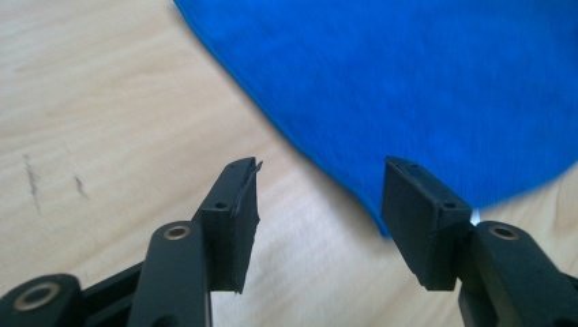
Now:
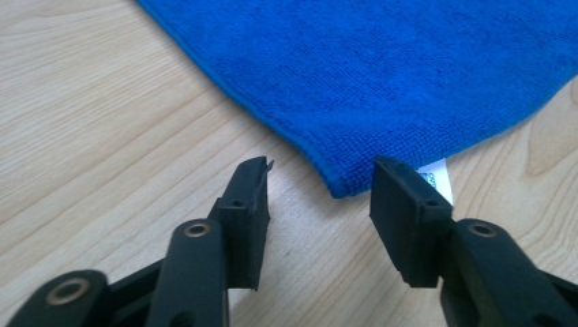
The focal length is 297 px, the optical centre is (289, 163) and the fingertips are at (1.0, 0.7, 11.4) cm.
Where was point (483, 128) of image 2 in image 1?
[513, 185]
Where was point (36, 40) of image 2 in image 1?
[143, 91]
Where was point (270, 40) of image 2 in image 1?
[328, 99]
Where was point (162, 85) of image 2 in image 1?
[240, 133]
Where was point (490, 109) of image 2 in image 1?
[520, 165]
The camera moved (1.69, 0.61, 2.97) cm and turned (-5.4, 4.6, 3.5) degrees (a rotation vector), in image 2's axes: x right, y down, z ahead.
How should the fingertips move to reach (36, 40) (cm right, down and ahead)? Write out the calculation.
Same point in image 1: (143, 91)
Lens distortion: small
Corrected for the turn = (143, 91) rotated by (5.4, -4.6, -3.5) degrees = (102, 67)
Shift in x = 102 - 36 = 66 px
Pixels from centre = 102 - 289 = -187 px
Depth = (focal length * move right - pixels from centre * move ahead) / shift = (297 * 1.69 - (-187) * 2.97) / 66 = (501.93 - (-555.39)) / 66 = 1057.32 / 66 = 16.0 cm
Right of the camera: about -13.8 cm
Down from the camera: about -6.8 cm
From the fingertips = (right, down, depth) - fingertips = (-13.8, -6.8, 16.0) - (1.0, 0.7, 11.4) = (-14.8, -7.5, 4.6) cm
Would closing now pinch that exact spot? no
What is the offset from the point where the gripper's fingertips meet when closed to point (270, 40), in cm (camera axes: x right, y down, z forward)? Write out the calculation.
Same point in image 1: (328, 99)
Lens distortion: small
Corrected for the turn = (328, 99) rotated by (5.4, -4.6, -3.5) degrees = (300, 68)
Shift in x = 300 - 270 = 30 px
Pixels from centre = 300 - 289 = 11 px
Depth = (focal length * move right - pixels from centre * move ahead) / shift = (297 * 1.69 - 11 * 2.97) / 30 = (501.93 - 32.67) / 30 = 469.26 / 30 = 15.6 cm
Right of the camera = (x - centre x) * depth / focal length = (270 - 289) * 15.6 / 297 = -1.0 cm
Down from the camera = (y - centre y) * depth / focal length = (40 - 163) * 15.6 / 297 = -6.5 cm
From the fingertips = (right, down, depth) - fingertips = (-1.0, -6.5, 15.6) - (1.0, 0.7, 11.4) = (-2.0, -7.2, 4.2) cm
Would closing now pinch that exact spot? no
